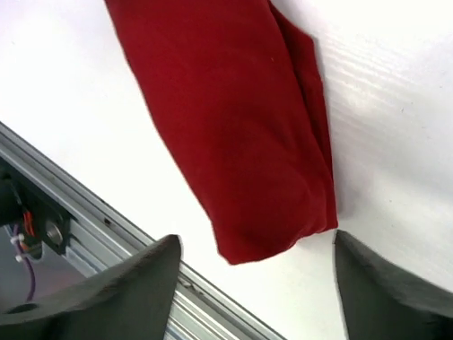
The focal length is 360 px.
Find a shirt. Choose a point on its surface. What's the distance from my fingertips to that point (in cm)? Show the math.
Where the fingertips would meet: at (256, 240), depth ≈ 14.9 cm
Shirt: at (236, 129), depth ≈ 18.3 cm
Forward = object depth − fingertip depth = 18.3 − 14.9 = 3.4 cm
Right of the fingertips ≈ -1.2 cm
Down from the fingertips ≈ -5.3 cm
Straight-line distance = √(forward² + right² + down²) = √(3.4² + (-1.2)² + (-5.3)²) = 6.4 cm
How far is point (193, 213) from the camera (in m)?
0.300
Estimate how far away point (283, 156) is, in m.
0.187
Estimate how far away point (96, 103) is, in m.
0.317
